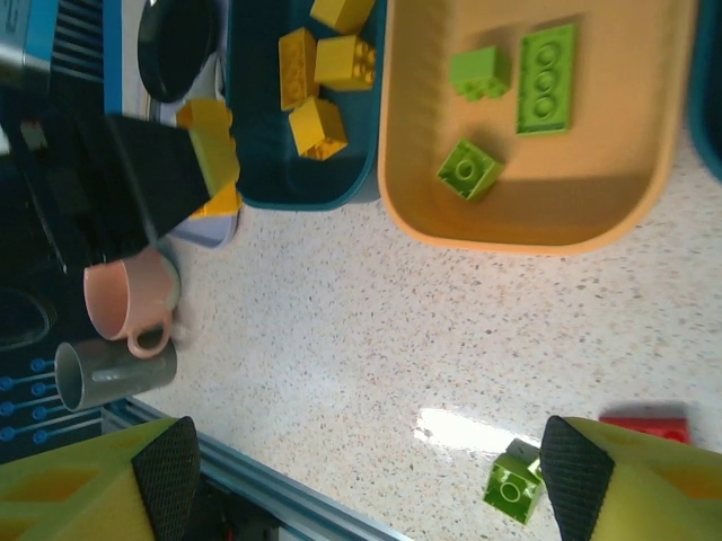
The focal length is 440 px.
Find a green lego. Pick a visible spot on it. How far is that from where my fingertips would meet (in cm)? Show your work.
Where the fingertips would meet: pixel (369, 438), depth ≈ 9.3 cm
Green lego: pixel (547, 50), depth ≈ 27.6 cm
Forward = object depth - fingertip depth = 27.6 - 9.3 = 18.3 cm
Right of the fingertips ≈ 11.6 cm
Down from the fingertips ≈ -17.7 cm
Straight-line distance = √(forward² + right² + down²) = √(18.3² + 11.6² + (-17.7)²) = 28.0 cm
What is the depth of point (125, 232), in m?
0.200
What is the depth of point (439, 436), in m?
0.352
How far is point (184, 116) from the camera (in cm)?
23.6
